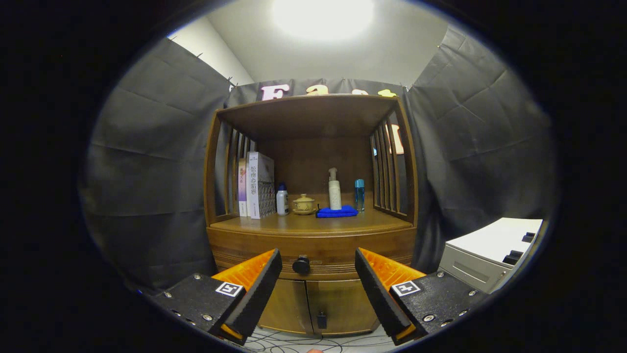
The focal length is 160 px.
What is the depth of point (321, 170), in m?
0.697
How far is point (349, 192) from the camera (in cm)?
68.9
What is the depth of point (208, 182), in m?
0.360
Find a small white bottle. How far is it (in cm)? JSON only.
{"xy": [334, 184], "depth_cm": 60.9}
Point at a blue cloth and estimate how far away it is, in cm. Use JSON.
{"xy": [347, 212], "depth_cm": 51.9}
